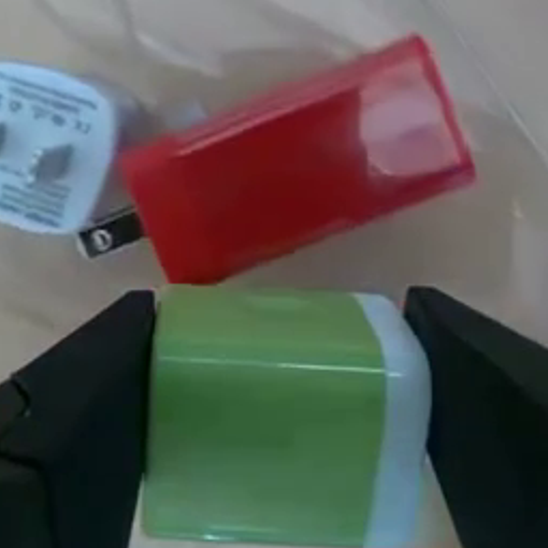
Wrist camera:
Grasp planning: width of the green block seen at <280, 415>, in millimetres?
about 37mm

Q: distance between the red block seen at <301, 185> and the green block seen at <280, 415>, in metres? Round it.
about 0.04m

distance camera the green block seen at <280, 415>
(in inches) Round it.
about 4in

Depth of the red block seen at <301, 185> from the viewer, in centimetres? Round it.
about 12cm

